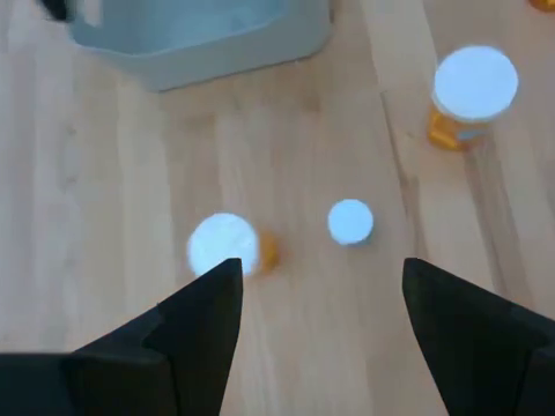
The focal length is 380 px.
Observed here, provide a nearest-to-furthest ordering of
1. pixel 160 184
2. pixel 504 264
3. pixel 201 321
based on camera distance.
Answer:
pixel 201 321 < pixel 504 264 < pixel 160 184

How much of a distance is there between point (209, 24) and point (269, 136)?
0.411ft

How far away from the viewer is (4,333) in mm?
341

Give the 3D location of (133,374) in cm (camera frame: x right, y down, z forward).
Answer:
(-1.9, 2.2, 4.9)

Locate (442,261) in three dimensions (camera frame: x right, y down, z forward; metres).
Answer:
(0.116, 0.038, 0.257)

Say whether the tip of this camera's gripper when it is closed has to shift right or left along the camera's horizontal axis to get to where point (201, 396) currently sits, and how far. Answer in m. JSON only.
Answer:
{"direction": "left", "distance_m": 0.029}

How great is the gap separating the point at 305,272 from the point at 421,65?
183 millimetres

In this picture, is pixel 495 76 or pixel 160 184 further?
pixel 160 184

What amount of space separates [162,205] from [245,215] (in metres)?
0.076

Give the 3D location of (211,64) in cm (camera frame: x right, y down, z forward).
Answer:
(-5.3, -11.6, 30.3)

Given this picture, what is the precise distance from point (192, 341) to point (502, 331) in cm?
5.5

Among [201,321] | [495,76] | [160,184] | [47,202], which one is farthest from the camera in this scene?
[47,202]

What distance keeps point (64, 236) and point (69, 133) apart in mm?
99

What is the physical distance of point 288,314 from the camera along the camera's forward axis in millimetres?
279

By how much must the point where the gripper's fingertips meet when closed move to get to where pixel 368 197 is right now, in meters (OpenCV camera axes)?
(0.054, -0.028, 0.170)

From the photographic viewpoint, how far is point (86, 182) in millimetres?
348

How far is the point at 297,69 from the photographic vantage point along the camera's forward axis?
0.313m

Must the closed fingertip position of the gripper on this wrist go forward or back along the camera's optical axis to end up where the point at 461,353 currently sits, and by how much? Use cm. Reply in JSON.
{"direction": "back", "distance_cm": 3.4}

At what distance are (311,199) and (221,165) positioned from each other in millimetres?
82

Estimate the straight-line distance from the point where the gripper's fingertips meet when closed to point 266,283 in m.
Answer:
0.184

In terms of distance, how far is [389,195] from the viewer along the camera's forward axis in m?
0.275

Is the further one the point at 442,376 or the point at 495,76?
the point at 495,76

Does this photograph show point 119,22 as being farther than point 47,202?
No

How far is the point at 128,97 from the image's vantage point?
1.158 feet

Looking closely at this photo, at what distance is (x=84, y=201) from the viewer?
344 millimetres

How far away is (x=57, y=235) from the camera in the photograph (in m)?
0.346

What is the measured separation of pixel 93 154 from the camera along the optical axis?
0.351 metres
